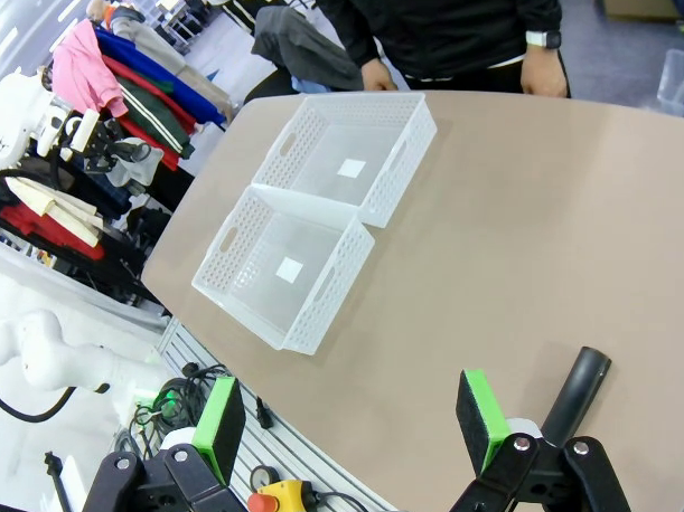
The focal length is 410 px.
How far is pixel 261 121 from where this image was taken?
3.280 feet

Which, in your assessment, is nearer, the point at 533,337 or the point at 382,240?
the point at 533,337

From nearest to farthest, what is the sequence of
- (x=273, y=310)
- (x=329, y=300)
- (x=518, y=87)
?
(x=329, y=300), (x=273, y=310), (x=518, y=87)

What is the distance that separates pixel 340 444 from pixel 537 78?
0.671 metres

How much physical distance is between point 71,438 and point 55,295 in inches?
29.49

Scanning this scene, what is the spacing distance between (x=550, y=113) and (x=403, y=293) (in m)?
0.340

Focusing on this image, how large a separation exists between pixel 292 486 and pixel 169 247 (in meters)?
0.672

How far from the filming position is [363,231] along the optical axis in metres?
0.562

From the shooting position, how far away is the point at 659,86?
126.2cm

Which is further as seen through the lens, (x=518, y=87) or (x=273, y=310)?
(x=518, y=87)

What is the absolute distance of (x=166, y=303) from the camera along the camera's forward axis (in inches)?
34.67

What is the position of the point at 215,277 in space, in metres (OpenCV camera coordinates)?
(-0.233, 0.039, 0.725)

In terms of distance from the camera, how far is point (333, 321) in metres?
0.577

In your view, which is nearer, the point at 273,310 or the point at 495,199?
the point at 495,199

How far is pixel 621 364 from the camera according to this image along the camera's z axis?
33.4cm

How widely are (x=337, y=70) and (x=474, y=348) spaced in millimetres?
1989

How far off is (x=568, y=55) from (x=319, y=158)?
1663 mm

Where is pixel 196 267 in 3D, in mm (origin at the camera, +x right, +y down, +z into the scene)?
(-322, 25, 864)

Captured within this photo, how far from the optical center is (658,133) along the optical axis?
15.76 inches

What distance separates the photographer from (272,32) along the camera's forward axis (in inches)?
80.74

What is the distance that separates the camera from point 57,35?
460.0cm

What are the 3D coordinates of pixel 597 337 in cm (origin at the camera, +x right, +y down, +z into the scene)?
(26.7, 8.3, 36.2)

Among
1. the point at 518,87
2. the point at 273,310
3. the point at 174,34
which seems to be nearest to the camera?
the point at 273,310
